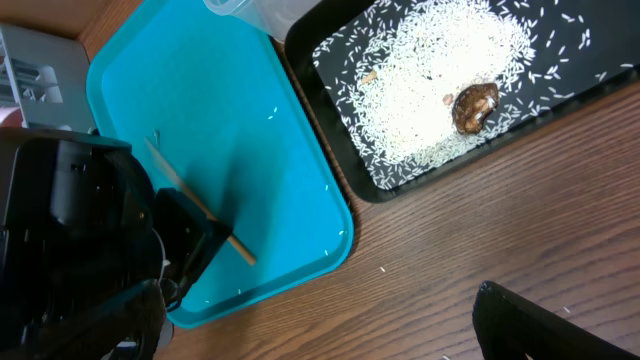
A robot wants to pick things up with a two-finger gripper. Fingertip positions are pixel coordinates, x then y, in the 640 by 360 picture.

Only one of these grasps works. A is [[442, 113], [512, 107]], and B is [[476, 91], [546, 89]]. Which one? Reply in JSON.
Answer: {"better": "A", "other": "finger_hits_object"}

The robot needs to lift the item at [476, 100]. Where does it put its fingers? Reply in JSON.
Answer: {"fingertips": [[441, 112], [513, 109]]}

